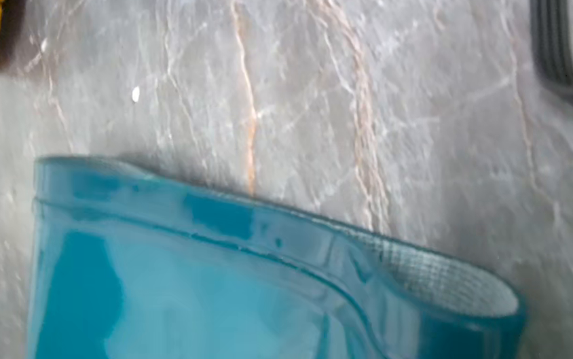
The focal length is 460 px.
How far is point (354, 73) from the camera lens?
113 mm

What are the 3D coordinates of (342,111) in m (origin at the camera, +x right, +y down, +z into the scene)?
(0.015, -0.016, 0.117)

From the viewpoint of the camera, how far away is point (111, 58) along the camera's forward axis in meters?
0.198

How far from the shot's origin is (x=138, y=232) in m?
0.170

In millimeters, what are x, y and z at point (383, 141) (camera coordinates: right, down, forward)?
(23, -9, 108)

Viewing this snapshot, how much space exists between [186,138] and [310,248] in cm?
6.8

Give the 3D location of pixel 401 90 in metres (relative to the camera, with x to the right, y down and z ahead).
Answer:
(0.027, -0.019, 0.103)

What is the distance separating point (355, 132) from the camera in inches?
4.49

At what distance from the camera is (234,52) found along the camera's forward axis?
0.146 meters

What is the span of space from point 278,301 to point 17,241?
19.6cm

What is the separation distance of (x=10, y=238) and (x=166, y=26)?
16.6cm

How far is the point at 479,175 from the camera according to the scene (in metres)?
0.090

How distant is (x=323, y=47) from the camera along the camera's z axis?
119mm

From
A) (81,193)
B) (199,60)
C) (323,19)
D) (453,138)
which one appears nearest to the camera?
(453,138)

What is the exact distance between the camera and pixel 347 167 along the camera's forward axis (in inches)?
4.61

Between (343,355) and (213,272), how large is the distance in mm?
49

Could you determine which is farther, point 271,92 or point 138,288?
point 138,288

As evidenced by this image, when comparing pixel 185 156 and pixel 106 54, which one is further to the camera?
pixel 106 54

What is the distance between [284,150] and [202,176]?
0.039 metres

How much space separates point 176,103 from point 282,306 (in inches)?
3.08

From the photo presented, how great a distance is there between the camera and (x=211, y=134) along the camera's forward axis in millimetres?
157

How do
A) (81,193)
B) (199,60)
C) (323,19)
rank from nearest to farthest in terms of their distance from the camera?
(323,19) → (199,60) → (81,193)

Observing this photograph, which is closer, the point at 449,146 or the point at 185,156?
the point at 449,146
